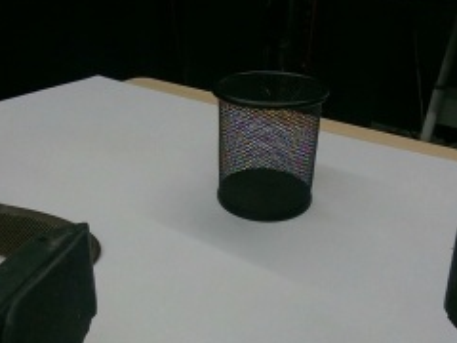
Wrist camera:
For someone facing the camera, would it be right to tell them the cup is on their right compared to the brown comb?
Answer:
no
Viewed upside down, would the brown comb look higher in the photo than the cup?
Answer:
yes
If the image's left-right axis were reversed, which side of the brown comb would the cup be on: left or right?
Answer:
left
